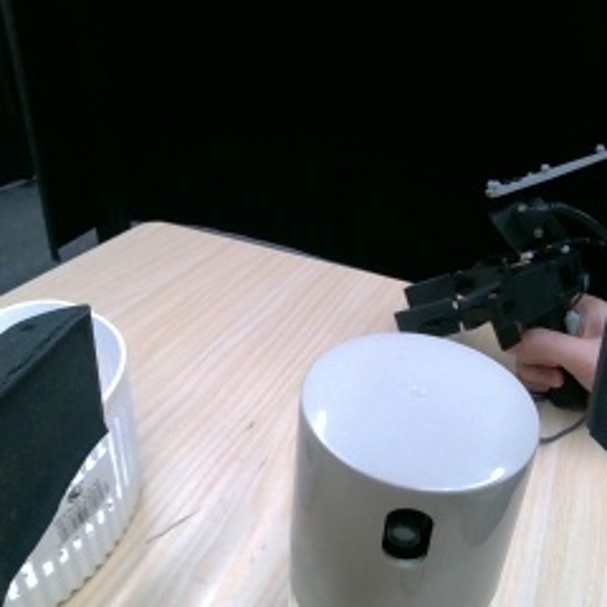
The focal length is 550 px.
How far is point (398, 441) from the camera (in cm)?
11.9
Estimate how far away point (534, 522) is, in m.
0.316
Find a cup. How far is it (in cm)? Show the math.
Position in the image: (410, 466)
Endpoints: (297, 466), (527, 479)
Span in pixels = √((527 - 297)² + (479 - 466)²) = 230 px
Physical span ≈ 5.1 cm
Distance = focal length × physical span / span in pixels = 550 × 5.1 / 230 = 12.2 cm
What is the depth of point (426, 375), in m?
0.138
